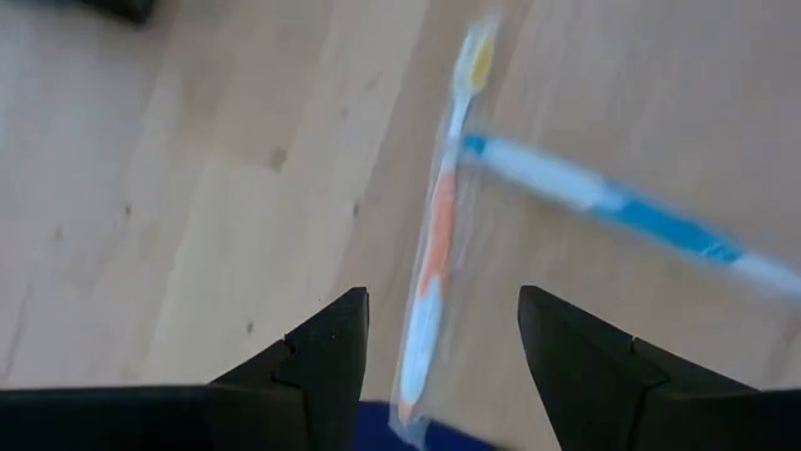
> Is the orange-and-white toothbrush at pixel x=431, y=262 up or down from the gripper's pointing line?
down
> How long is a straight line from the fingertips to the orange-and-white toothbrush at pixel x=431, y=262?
83 millimeters
